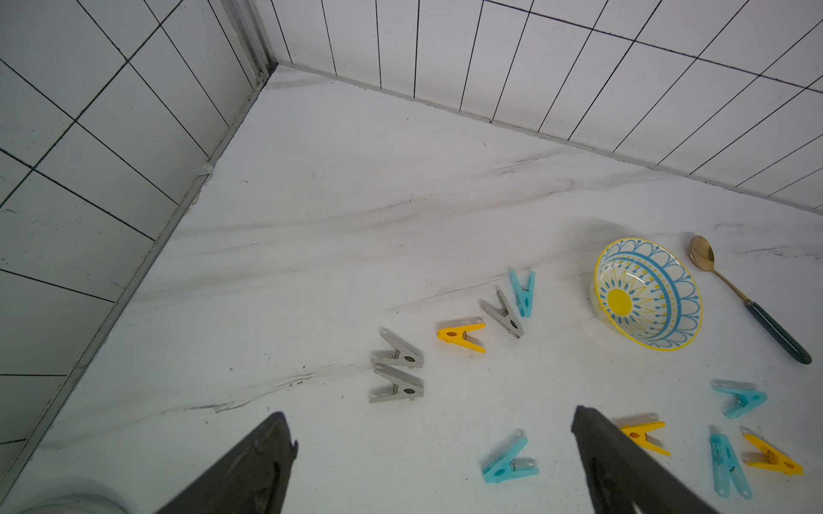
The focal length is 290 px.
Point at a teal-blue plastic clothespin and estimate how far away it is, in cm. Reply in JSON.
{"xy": [501, 472], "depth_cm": 28.3}
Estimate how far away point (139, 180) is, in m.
0.345
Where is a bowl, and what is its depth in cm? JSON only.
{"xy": [644, 297], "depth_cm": 35.8}
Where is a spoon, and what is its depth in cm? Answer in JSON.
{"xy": [701, 254], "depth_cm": 39.7}
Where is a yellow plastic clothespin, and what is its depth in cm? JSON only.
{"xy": [452, 334], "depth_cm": 32.6}
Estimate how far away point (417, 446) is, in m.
0.288
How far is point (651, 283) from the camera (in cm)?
35.5
